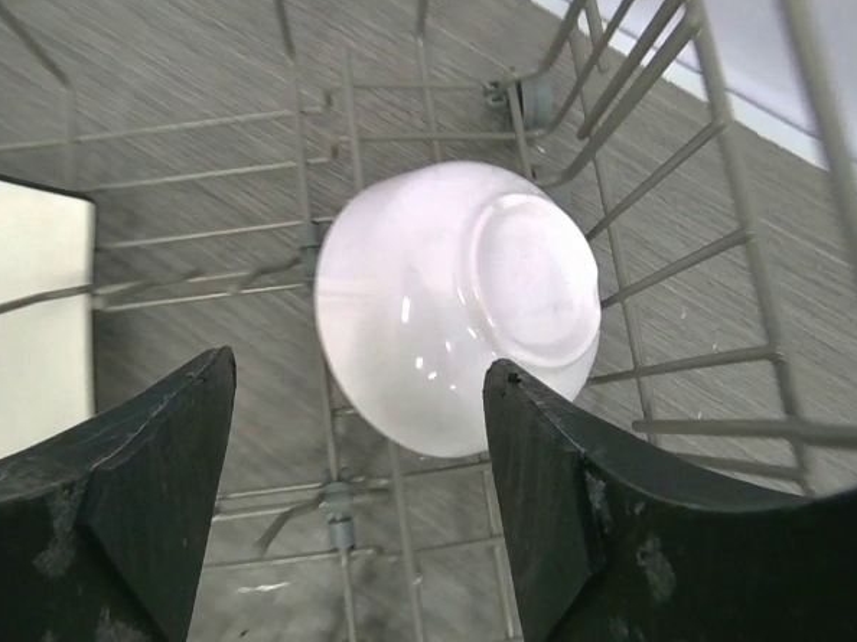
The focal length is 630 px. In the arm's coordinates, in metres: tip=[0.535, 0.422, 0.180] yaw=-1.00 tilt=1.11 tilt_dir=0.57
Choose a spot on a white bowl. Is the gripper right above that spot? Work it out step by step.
White bowl: pixel (456, 284)
Going straight down, the gripper lands at: (359, 389)
Gap right in the image ≈ 0.030 m
Gap up in the image ≈ 0.030 m
Image right, in the arm's axes = (cos(yaw), sin(yaw)) = (cos(-1.00), sin(-1.00)) = (0.540, -0.841)
Image up, in the arm's axes = (-sin(yaw), cos(yaw)) = (0.841, 0.540)
Move = gap right * image right + gap up * image up = 0.030 * (0.540, -0.841) + 0.030 * (0.841, 0.540) = (0.041, -0.009) m
New position = tip + move = (0.535, 0.422) + (0.041, -0.009) = (0.576, 0.413) m
Distance to move = sqrt(0.041^2 + (-0.009)^2) = 0.042 m
Lined up (within 0.02 m)? 0.042 >= 0.02, so no
